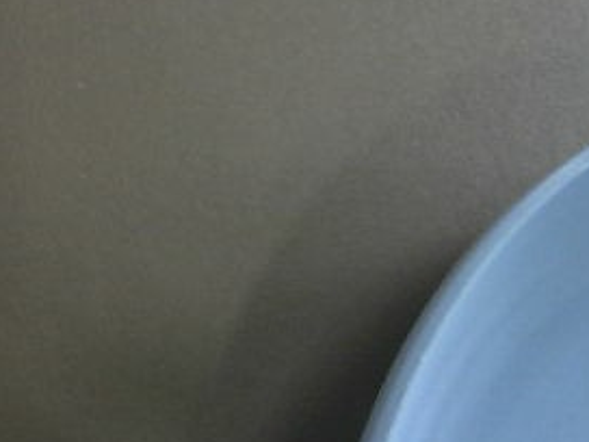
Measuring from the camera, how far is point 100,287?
0.174 meters

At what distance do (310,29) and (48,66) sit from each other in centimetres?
5.1

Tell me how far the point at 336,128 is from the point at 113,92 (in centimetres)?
4.4

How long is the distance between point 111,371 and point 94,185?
3.2 cm

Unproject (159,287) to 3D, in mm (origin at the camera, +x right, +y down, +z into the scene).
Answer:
(-24, 11, 178)

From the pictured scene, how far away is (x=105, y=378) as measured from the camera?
173 mm

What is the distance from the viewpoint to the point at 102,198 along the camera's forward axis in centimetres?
17.4

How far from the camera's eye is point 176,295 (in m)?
0.179

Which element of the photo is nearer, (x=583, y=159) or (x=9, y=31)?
(x=9, y=31)

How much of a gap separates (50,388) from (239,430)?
34 mm

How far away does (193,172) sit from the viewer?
0.593ft

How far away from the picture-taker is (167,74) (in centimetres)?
17.9

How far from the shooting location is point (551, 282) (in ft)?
0.655

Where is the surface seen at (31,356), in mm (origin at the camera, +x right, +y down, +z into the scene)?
(-44, 22, 169)

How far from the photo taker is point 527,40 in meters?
0.210

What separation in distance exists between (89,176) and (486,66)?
0.280ft

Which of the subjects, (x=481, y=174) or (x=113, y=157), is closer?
(x=113, y=157)

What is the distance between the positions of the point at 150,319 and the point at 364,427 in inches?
1.78

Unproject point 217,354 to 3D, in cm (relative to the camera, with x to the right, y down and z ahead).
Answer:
(-1.4, 2.3, 18.1)

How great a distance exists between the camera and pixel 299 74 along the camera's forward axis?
190mm
